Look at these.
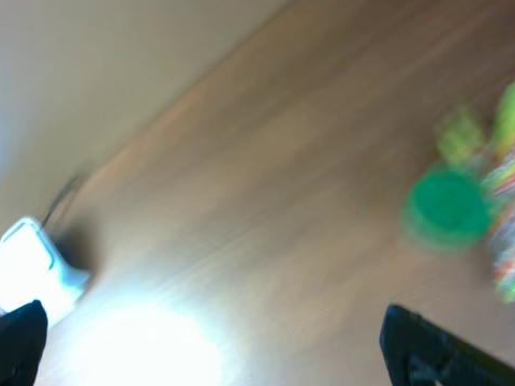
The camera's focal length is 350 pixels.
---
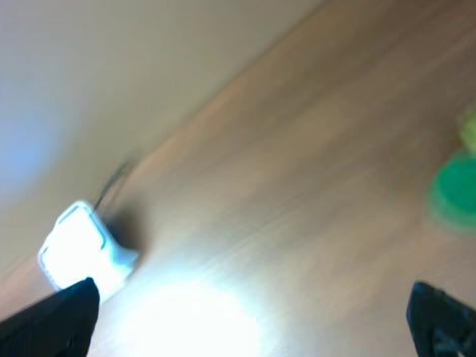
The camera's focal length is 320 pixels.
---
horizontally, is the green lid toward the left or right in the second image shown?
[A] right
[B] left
A
